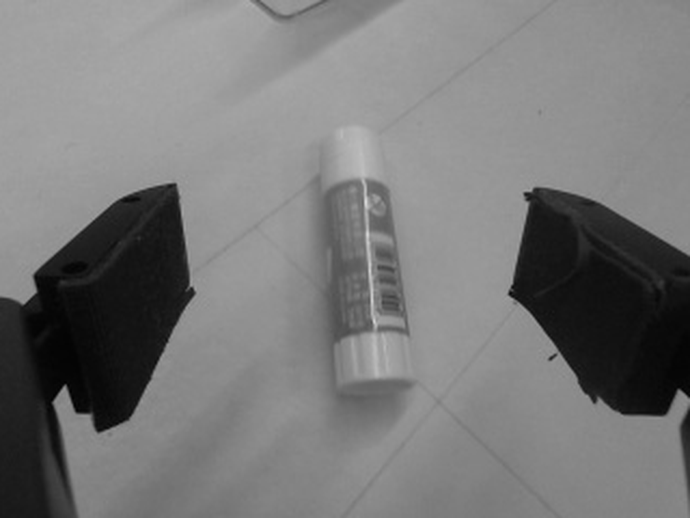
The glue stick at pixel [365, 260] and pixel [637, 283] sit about 9 cm from each other.
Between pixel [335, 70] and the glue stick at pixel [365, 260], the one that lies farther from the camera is pixel [335, 70].
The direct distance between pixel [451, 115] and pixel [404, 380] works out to 14 cm.
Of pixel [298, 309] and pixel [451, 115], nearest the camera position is pixel [298, 309].
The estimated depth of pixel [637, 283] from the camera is 8 cm.
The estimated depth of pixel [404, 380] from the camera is 14 cm.
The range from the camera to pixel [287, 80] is 22 cm.
